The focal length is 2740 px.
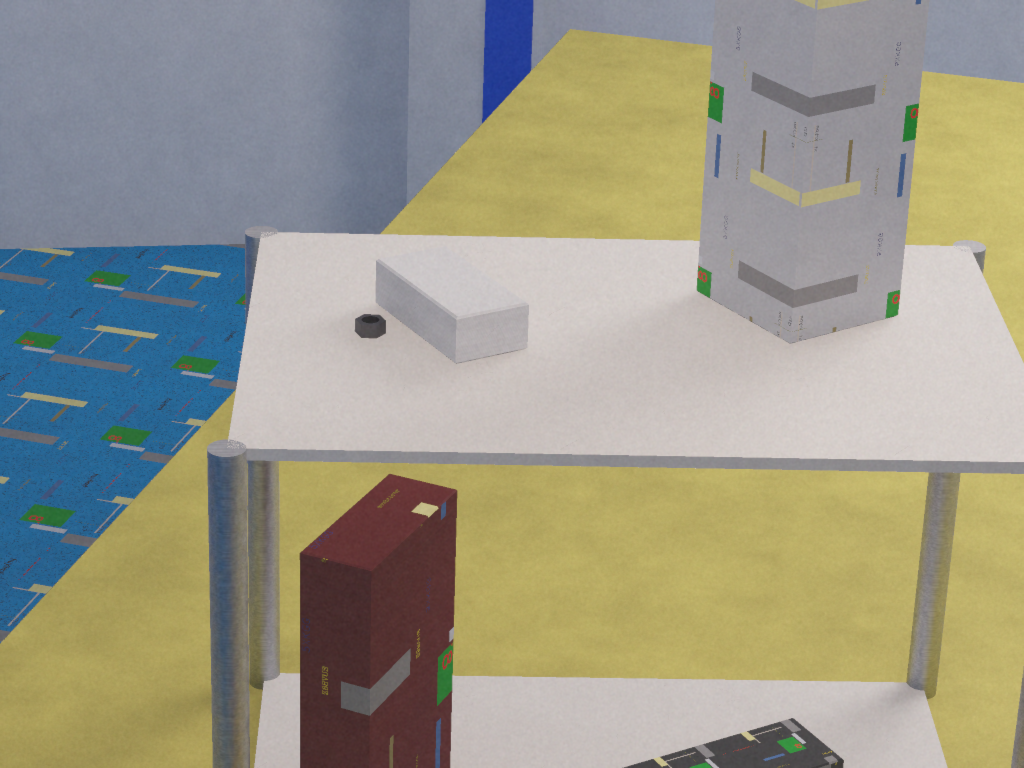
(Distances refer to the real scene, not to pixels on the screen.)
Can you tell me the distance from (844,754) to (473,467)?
1.285 feet

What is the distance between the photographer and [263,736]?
4.753ft

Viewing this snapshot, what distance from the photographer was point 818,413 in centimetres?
122.2

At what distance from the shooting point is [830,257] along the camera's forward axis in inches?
50.50

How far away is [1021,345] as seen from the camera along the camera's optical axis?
195.7cm

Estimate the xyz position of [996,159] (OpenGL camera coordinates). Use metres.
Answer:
(0.408, 0.189, -2.307)

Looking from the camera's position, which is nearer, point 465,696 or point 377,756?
point 377,756

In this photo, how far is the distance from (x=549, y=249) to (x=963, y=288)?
8.19 inches

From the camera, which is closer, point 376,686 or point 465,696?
point 376,686

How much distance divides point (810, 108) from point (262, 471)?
0.38m

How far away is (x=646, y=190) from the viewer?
7.266ft

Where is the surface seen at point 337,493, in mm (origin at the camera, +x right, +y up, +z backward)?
(-109, -69, -1716)

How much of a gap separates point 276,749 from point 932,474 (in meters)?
0.38

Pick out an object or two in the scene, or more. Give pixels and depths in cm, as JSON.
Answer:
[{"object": "nut", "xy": [370, 326], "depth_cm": 127.8}]

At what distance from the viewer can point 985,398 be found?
48.89 inches

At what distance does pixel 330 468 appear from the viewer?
174.7 cm

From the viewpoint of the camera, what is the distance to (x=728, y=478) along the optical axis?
1.75m

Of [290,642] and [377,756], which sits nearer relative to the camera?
[377,756]
